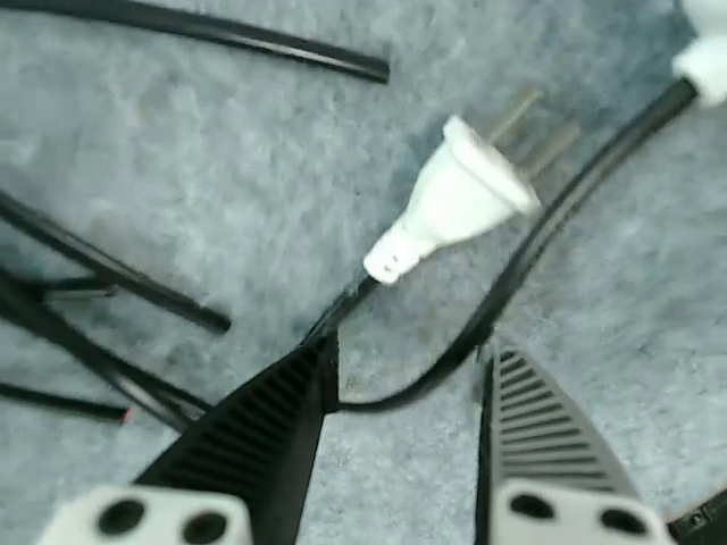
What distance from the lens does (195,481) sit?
0.08m

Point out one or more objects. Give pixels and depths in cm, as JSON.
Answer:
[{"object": "grey carpet", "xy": [228, 170], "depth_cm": 11.0}, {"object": "white plug", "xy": [460, 193], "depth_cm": 10.2}]

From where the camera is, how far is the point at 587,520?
0.234 feet

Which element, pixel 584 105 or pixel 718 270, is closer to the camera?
pixel 584 105

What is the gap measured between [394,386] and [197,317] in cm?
6.0

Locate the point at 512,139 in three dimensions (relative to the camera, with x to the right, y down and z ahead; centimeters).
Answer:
(3.2, -2.8, 11.0)

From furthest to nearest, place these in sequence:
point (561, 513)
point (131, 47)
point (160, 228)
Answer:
point (160, 228) → point (131, 47) → point (561, 513)

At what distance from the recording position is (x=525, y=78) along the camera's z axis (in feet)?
0.34

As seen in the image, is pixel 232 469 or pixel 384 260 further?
pixel 384 260

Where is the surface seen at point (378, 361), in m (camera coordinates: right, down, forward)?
(0.004, 0.026, 0.145)

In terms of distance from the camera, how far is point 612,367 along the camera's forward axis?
152 millimetres

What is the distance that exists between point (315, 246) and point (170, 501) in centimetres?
6.5

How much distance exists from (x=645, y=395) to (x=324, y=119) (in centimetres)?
13.0

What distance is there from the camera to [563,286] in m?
0.13

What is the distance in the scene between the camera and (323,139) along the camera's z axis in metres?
0.11

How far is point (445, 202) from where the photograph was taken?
0.342ft

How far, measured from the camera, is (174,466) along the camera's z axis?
0.08m

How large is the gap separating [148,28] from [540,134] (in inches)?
3.13
